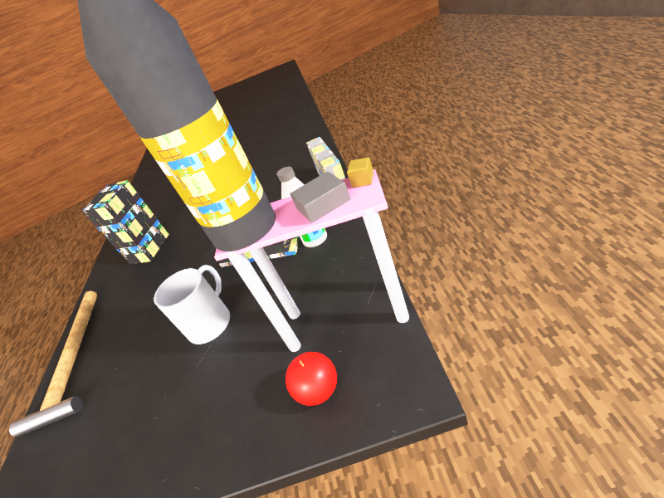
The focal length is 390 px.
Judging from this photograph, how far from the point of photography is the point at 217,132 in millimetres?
400

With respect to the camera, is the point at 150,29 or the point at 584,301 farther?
the point at 584,301

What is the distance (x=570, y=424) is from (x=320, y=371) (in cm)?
80.3

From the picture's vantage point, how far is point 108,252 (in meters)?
1.044

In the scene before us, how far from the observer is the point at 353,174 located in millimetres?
481

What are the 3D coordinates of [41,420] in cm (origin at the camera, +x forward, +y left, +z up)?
(64.4, 47.6, -28.1)

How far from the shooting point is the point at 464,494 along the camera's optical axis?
0.926 metres

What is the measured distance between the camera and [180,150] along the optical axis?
15.27 inches

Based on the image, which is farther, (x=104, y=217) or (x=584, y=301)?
(x=584, y=301)

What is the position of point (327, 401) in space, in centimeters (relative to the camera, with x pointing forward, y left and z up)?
(53.3, 0.6, -20.7)

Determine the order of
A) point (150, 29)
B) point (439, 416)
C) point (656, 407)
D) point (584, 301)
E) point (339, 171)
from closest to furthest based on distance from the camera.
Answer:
point (150, 29) → point (439, 416) → point (339, 171) → point (656, 407) → point (584, 301)

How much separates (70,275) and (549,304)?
2461 mm

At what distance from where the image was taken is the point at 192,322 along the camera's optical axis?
65.1cm

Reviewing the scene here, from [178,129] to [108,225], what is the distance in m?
0.616

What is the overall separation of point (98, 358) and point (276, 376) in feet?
1.291

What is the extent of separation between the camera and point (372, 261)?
2.318 feet

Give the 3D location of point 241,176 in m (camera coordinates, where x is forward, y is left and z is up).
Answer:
(0.435, 0.100, 0.080)

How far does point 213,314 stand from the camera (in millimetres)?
671

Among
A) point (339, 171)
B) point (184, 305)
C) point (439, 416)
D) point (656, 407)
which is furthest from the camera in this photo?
point (656, 407)

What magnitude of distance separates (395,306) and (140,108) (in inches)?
15.67

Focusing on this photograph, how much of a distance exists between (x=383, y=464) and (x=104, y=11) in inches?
42.74

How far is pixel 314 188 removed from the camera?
472 mm

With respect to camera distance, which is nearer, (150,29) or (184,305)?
(150,29)
